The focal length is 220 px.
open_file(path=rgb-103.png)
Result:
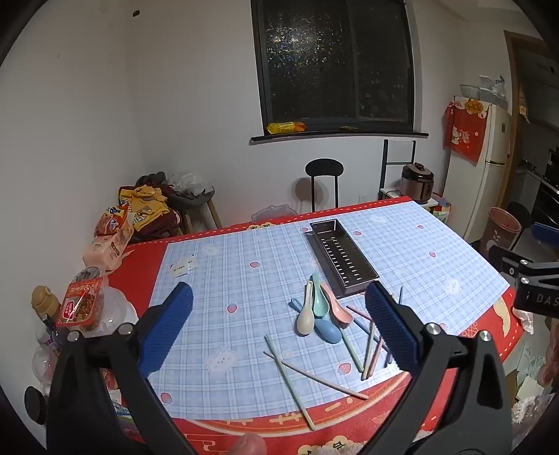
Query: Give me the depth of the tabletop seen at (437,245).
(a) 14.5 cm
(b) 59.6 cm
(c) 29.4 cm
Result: b
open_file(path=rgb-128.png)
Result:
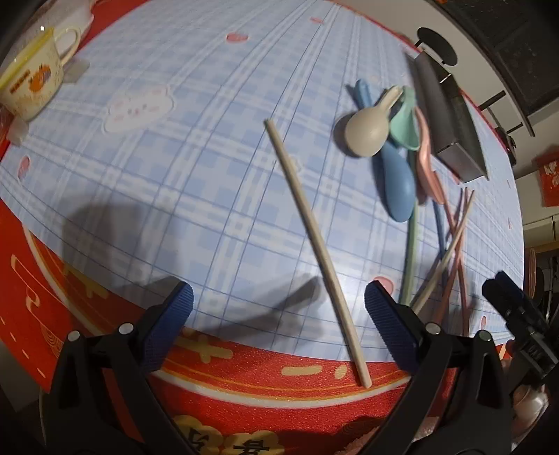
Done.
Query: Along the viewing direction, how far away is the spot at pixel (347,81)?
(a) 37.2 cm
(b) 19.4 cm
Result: b
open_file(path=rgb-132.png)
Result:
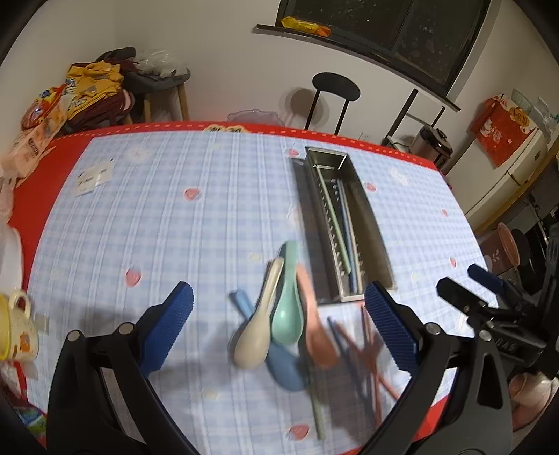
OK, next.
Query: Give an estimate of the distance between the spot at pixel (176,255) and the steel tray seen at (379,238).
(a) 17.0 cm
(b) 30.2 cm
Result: b
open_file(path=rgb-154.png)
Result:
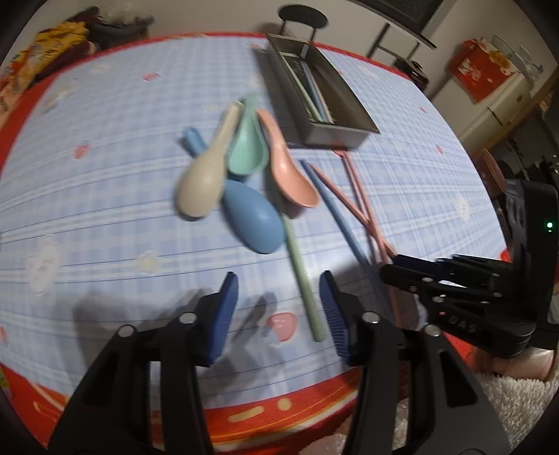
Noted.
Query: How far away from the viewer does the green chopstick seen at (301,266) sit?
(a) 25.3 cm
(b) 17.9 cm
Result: b
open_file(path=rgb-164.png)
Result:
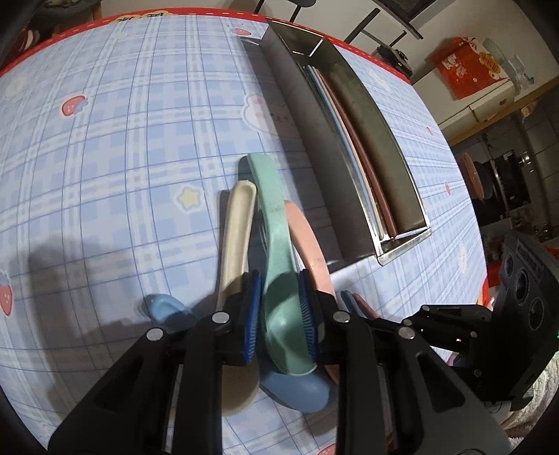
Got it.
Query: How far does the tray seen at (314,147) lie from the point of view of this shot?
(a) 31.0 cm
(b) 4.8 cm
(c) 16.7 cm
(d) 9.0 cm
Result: c
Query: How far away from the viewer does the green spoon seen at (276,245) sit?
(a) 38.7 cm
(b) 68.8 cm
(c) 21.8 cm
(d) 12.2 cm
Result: d
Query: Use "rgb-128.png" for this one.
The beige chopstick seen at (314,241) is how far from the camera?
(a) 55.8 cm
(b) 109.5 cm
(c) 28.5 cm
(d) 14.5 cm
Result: d
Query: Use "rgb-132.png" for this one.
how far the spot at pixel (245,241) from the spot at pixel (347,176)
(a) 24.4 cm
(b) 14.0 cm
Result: a
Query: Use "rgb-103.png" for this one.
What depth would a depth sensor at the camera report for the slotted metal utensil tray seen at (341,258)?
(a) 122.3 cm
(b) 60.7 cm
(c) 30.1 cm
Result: b
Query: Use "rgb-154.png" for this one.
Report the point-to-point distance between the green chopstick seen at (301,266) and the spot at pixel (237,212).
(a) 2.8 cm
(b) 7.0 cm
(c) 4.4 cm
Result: b
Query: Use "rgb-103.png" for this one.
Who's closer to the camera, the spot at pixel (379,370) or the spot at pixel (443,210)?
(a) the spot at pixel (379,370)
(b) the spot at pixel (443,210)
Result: a
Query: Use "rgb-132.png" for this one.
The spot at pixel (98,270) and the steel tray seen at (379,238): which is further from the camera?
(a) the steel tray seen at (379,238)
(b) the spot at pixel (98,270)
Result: a
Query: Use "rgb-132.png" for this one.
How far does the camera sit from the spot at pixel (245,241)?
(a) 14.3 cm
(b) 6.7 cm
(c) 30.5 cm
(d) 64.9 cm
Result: c
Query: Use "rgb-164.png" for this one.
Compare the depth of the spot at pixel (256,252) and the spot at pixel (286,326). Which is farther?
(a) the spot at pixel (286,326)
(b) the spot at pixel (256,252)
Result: b
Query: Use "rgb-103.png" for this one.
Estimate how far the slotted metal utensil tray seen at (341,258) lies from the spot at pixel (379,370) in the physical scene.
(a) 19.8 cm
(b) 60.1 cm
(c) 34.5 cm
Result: c
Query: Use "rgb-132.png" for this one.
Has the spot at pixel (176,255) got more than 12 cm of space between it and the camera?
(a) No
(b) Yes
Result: b
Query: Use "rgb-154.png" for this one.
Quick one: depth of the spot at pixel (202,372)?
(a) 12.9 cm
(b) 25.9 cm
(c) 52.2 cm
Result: a
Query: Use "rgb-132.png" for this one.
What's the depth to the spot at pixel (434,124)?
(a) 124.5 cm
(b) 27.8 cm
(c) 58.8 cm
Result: a
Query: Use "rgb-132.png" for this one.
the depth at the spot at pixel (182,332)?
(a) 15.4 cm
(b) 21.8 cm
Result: b
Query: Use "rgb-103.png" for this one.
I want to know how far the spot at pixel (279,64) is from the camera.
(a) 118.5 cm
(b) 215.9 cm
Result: a
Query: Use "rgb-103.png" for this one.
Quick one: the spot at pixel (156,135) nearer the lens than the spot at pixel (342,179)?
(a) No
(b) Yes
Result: b
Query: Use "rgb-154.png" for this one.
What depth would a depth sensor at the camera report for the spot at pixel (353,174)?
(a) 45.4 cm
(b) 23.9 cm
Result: b
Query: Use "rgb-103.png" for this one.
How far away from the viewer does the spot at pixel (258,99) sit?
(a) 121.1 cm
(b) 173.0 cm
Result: a
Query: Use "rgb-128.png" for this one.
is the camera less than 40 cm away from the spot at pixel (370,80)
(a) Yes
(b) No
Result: a
